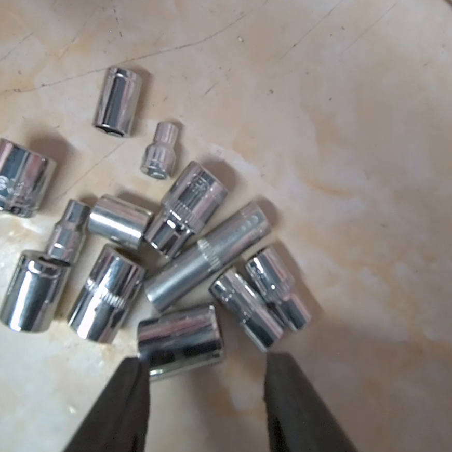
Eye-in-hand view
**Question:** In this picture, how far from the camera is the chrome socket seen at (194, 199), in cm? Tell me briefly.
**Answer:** From the viewpoint of this photo, the chrome socket seen at (194, 199) is 11.6 centimeters away.

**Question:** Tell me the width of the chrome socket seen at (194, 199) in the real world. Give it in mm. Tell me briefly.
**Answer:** The real width of the chrome socket seen at (194, 199) is roughly 16 millimeters.

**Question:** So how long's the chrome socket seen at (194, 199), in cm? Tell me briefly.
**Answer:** The length of the chrome socket seen at (194, 199) is about 3.0 centimeters.

